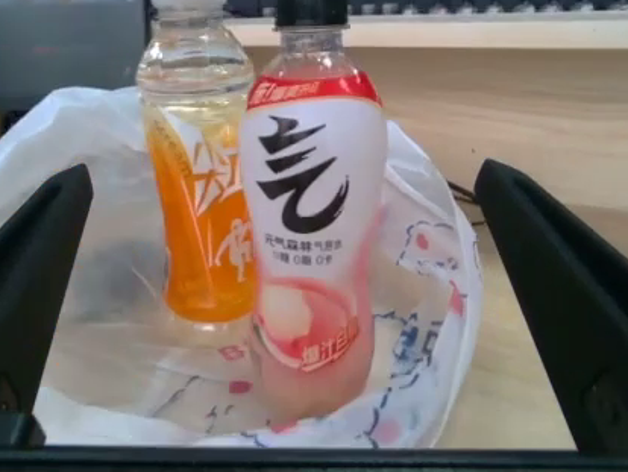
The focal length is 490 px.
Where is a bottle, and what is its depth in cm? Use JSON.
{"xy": [311, 128], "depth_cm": 19.0}
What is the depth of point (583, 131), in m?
0.45
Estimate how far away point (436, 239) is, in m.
0.30
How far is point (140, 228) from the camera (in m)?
0.35
